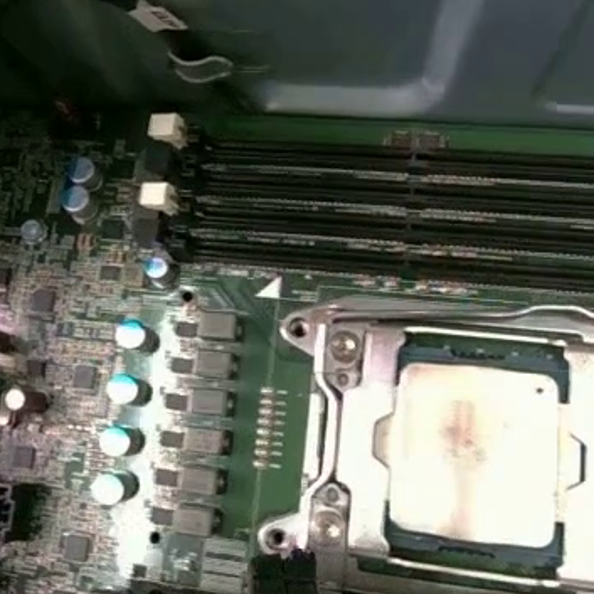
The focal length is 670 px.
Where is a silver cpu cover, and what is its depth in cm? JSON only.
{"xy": [453, 451], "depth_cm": 16.4}
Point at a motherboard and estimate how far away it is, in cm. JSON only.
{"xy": [150, 406], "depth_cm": 18.5}
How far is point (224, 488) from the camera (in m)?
0.177
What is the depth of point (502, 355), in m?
0.172
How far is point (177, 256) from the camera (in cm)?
18.7
